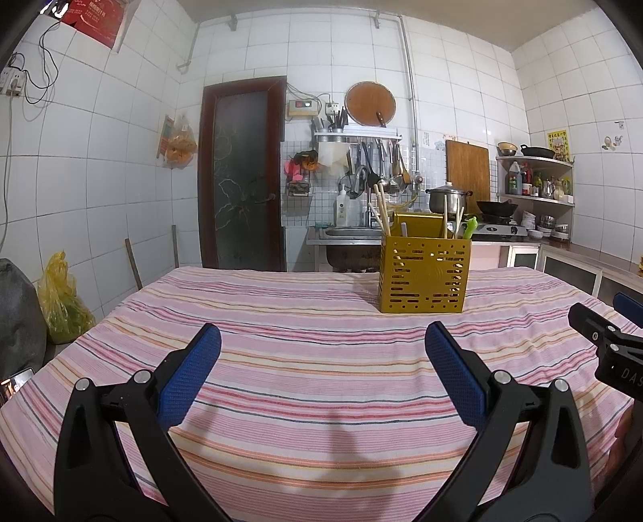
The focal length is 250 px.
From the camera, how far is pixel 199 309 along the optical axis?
1.236 ft

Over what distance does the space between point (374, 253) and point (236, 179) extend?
1095 mm

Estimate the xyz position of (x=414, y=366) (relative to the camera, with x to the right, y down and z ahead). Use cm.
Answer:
(10.7, 12.6, 25.0)

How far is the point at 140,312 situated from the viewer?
1.067 ft

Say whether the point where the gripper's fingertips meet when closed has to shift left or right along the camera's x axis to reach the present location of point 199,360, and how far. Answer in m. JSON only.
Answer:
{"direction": "left", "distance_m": 0.048}

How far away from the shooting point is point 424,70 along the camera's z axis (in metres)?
1.442

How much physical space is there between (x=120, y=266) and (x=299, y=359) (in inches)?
53.45

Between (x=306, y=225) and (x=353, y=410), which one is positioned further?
(x=306, y=225)

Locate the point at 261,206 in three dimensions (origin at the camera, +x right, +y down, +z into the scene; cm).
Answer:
(-41.3, -34.3, 167.4)

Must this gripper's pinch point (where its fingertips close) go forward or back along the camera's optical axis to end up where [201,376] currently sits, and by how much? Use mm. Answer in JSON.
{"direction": "back", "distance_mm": 47}

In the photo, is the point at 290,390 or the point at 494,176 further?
the point at 494,176

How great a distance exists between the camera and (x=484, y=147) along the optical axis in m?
1.582

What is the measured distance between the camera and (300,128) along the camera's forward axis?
154.1cm

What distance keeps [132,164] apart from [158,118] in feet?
1.499

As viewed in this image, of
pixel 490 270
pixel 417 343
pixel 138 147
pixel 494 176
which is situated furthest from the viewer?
pixel 494 176

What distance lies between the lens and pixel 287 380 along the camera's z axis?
234mm

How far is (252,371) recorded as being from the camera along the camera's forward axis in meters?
0.244

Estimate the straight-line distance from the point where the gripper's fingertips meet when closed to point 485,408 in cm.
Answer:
9.4

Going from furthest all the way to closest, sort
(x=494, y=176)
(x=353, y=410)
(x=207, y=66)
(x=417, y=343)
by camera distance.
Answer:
1. (x=494, y=176)
2. (x=207, y=66)
3. (x=417, y=343)
4. (x=353, y=410)

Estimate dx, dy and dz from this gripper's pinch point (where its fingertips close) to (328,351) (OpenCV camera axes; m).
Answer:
(0.009, 0.083, 0.159)

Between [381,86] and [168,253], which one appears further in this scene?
[168,253]

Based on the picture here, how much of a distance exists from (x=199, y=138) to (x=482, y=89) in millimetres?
2412

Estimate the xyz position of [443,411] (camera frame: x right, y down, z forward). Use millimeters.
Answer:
(113, 144, 175)

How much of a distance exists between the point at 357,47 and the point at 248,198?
1.462 meters

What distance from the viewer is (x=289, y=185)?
59.74 inches

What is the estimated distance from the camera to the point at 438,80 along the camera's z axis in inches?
57.53

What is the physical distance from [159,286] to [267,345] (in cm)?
31.8
